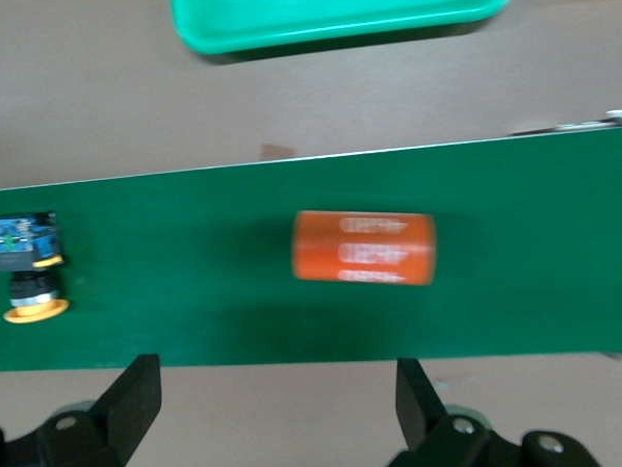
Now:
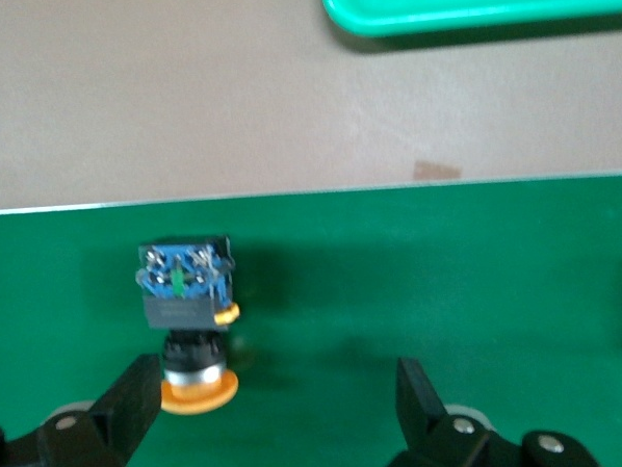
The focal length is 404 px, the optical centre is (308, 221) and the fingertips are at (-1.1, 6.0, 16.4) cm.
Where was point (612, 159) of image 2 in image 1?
[413, 137]
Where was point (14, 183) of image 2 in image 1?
out of view
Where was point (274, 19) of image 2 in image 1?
[148, 41]
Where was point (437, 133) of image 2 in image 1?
[274, 122]
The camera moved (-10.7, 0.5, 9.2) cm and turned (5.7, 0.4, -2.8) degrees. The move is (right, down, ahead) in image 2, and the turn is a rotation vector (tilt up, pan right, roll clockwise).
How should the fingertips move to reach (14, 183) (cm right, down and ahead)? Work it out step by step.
Match in image 1: out of view, so can't triangulate
Estimated depth ~ 28.9 cm
Right of the camera ~ -21.4 cm
Down from the camera ~ -2.7 cm
Offset = (right, down, depth) - fingertips = (-21.4, -2.7, 28.9) - (-1.1, 6.0, 16.4) = (-20.3, -8.7, 12.5) cm
Would closing now pinch that exact spot? no
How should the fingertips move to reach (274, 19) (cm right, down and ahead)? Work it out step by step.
Match in image 1: (148, 41)
Lens distortion: small
With the camera's turn undone = (148, 41) rotated by (-5.7, -0.4, 2.8) degrees = (159, 80)
Parallax in x = 159 - 274 = -115 px
Pixels from centre = 159 - 308 = -149 px
Depth = (focal length * move right - pixels from centre * move ahead) / parallax = (404 * (-10.7) - (-149) * 9.2) / (-115) = (-4322.8 - (-1370.8)) / (-115) = -2952 / (-115) = 25.7 cm
Right of the camera ~ -2.2 cm
Down from the camera ~ -13.0 cm
Offset = (right, down, depth) - fingertips = (-2.2, -13.0, 25.7) - (-1.1, 6.0, 16.4) = (-1.1, -19.0, 9.3) cm
Would closing now pinch that exact spot? no
